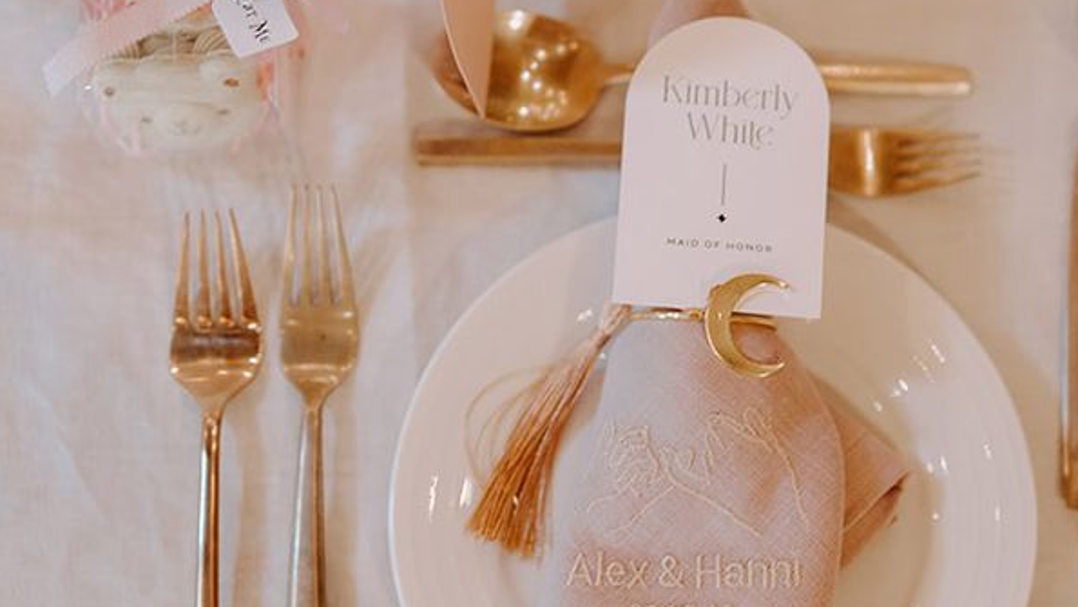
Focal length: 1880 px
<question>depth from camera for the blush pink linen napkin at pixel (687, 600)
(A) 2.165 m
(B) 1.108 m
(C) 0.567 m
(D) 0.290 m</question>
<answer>C</answer>
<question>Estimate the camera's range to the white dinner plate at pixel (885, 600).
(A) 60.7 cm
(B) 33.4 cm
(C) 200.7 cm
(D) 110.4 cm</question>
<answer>A</answer>
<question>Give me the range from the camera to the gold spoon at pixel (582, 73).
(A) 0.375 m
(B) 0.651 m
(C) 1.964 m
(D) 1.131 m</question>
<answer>B</answer>
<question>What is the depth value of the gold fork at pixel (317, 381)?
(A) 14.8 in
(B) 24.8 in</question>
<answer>B</answer>
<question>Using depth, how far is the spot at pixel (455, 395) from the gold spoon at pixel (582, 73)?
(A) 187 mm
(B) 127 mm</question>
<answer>B</answer>
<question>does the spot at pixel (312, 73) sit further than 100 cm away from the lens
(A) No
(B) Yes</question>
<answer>A</answer>
